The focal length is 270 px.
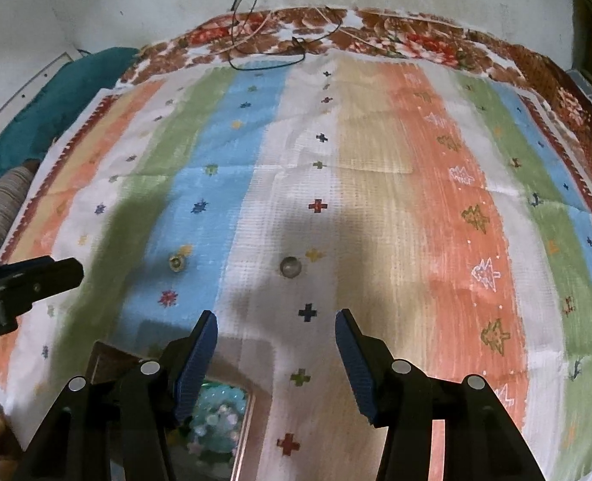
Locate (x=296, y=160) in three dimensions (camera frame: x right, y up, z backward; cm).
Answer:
(0.1, 10.1, -32.3)

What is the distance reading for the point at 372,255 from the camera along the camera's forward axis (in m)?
0.248

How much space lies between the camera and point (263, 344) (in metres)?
0.214

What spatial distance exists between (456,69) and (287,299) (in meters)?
0.688

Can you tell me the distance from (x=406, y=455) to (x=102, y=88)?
3.365 ft

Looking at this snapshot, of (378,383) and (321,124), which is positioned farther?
(321,124)

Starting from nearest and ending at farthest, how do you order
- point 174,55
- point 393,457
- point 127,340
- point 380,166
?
1. point 393,457
2. point 127,340
3. point 380,166
4. point 174,55

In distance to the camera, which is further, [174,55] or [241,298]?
[174,55]

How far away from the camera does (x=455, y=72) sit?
464 millimetres

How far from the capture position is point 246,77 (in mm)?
487

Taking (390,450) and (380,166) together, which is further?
(380,166)

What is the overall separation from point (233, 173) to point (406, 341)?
0.274 metres

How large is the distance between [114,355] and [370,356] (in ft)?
0.656

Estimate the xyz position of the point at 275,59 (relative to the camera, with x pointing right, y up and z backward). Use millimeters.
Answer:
(-42, 442, -533)

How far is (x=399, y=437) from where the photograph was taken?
4.7 cm

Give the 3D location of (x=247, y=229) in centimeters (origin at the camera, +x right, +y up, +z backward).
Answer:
(-5.1, 1.2, -27.7)

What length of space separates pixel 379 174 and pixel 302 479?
31.9cm

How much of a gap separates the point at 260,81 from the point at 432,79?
37.0cm

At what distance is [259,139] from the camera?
35.5cm

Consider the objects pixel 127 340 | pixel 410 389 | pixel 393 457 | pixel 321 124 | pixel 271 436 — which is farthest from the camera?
pixel 321 124

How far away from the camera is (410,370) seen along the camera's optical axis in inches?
2.92

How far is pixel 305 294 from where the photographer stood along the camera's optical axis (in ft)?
0.765

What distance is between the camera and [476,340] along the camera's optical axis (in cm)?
19.3
